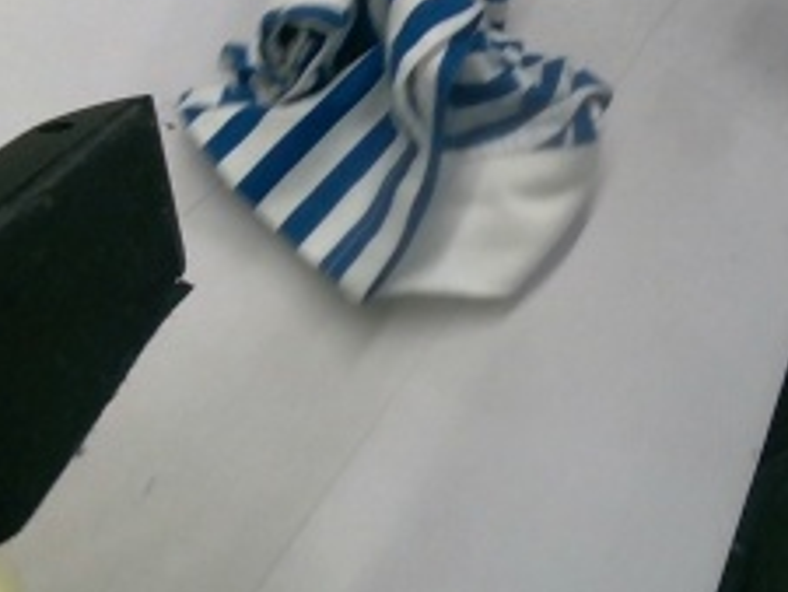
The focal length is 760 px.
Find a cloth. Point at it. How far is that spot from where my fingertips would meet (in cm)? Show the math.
Where the fingertips would meet: at (534, 163), depth ≈ 10.8 cm
Cloth: at (401, 134), depth ≈ 24.4 cm
Ahead = object depth − fingertip depth = 24.4 − 10.8 = 13.6 cm
Right of the fingertips ≈ -3.7 cm
Down from the fingertips ≈ -1.5 cm
Total distance = √(ahead² + right² + down²) = √(13.6² + (-3.7)² + (-1.5)²) = 14.2 cm
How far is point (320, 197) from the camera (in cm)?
24.3
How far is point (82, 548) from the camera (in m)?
0.188
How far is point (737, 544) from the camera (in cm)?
22.7
